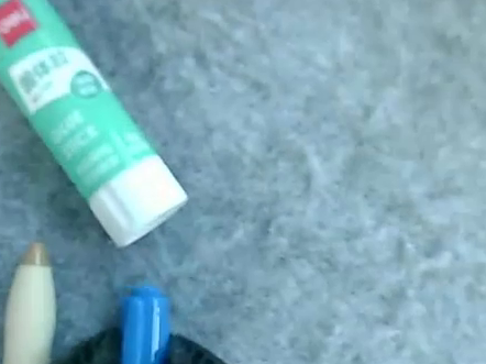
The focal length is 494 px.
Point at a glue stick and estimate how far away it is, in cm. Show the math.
Pixel: (66, 114)
Edges: (29, 120), (98, 71)
Apparent size = √((98 - 29)² + (120 - 71)²) = 85 px
True size ≈ 2.0 cm
Depth = focal length × true size / apparent size = 494 × 2.0 / 85 = 11.6 cm
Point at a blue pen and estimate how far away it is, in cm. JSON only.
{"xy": [143, 320], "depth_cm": 11.3}
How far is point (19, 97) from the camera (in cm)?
11.6
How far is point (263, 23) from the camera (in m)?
0.136
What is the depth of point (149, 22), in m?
0.131
